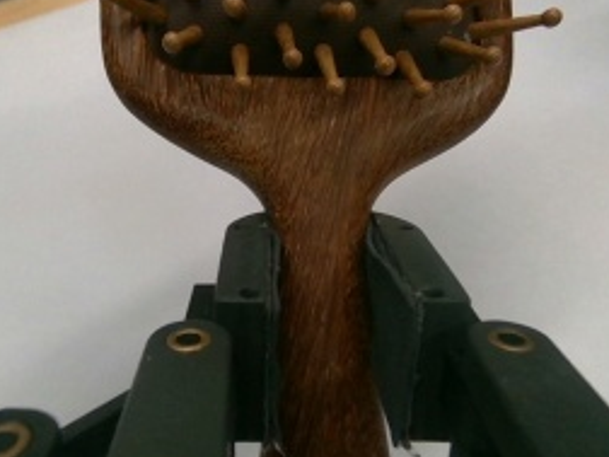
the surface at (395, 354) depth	80mm
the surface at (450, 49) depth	90mm
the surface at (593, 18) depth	353mm
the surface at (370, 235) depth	91mm
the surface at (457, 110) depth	93mm
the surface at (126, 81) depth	86mm
